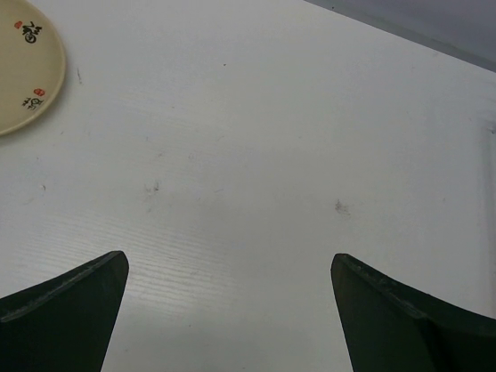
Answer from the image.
- How much approach distance remains between the fingertips and the cream plate near column 12, row 57?
(1) 6.2 centimetres (2) 3.2 centimetres (3) 23.3 centimetres (4) 12.0 centimetres
- 3
- Sideways, where's the cream plate near column 12, row 57 compared to the fingertips?
(1) 20.7 centimetres right (2) 20.7 centimetres left
- 2
